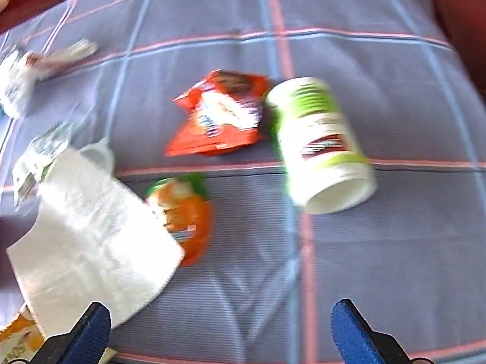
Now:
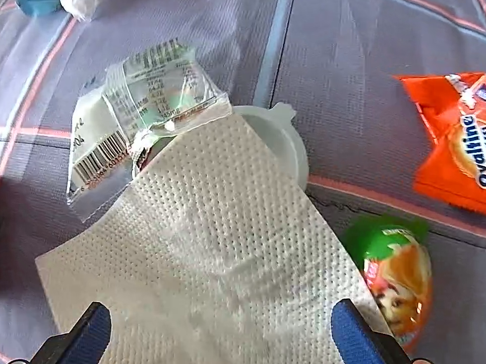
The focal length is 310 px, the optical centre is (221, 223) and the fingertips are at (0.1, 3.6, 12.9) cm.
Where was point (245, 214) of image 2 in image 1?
[86, 193]
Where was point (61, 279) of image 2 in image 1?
[20, 256]
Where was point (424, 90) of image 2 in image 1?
[189, 100]
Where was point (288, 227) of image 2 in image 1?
[105, 193]
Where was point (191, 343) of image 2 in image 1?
[80, 271]
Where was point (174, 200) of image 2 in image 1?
[58, 197]
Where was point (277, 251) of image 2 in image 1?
[104, 206]
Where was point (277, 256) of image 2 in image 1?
[105, 208]
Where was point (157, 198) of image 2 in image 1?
[52, 198]
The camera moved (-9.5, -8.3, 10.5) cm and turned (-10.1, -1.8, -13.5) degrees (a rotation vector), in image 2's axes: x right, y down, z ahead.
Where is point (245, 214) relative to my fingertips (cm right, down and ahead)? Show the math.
Same point in image 1: (86, 193)
Lens distortion: too large to triangulate
Depth by eye ≈ 11.3 cm
Right of the camera = (x - centre x) * depth / focal length = (245 - 221) * 11.3 / 310 = 0.9 cm
Down from the camera = (y - centre y) * depth / focal length = (214 - 223) * 11.3 / 310 = -0.3 cm
From the fingertips = (right, down, depth) - fingertips = (0.9, -0.3, 11.3) - (0.1, 3.6, 12.9) = (0.8, -3.9, -1.6) cm
Between the fingers? no
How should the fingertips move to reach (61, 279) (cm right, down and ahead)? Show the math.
Same point in image 1: (20, 256)
Lens distortion: too large to triangulate
Depth by eye ≈ 13.6 cm
Right of the camera ≈ -7.9 cm
Down from the camera ≈ 2.8 cm
From the fingertips = (right, down, depth) - fingertips = (-7.9, 2.8, 13.6) - (0.1, 3.6, 12.9) = (-8.0, -0.8, 0.7) cm
Between the fingers? no
